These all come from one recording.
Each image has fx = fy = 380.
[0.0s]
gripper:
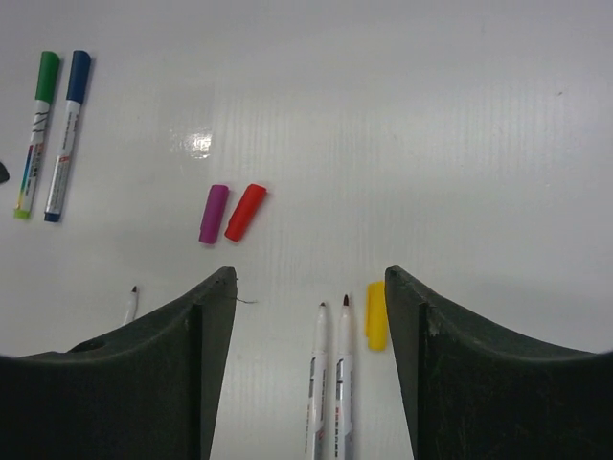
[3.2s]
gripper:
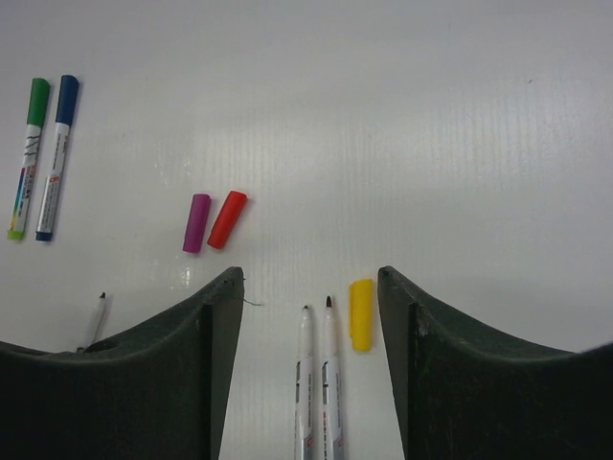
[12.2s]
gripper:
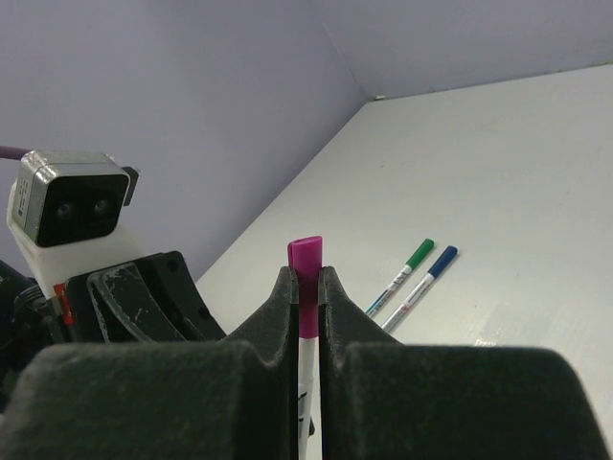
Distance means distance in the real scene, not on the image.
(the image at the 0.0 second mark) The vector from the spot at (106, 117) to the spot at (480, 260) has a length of 297 mm.
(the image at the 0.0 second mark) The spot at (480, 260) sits 217 mm from the camera.
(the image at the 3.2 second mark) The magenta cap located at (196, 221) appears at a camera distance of 261 mm.
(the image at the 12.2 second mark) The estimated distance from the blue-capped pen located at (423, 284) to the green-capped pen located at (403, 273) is 34 mm.
